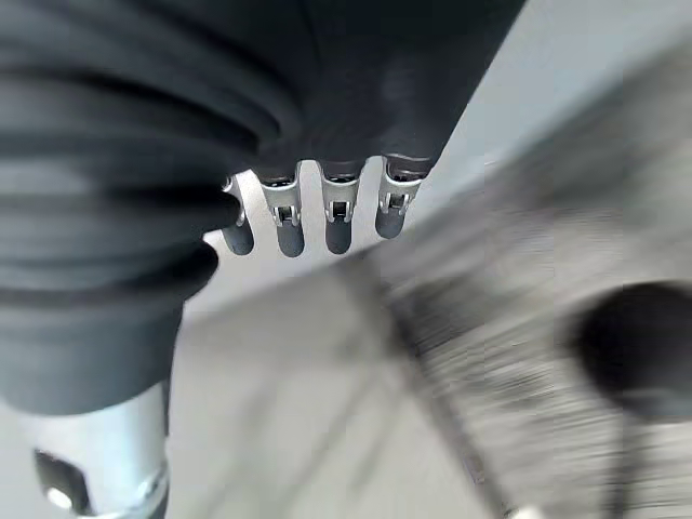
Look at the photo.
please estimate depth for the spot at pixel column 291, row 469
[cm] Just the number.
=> 61.1
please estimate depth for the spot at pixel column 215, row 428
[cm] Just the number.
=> 57.3
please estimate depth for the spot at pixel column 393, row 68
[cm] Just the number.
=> 6.3
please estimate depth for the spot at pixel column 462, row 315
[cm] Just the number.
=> 83.1
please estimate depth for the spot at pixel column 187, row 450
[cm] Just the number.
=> 54.4
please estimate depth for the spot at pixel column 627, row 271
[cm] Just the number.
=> 58.3
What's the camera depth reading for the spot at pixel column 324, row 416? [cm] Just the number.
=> 67.5
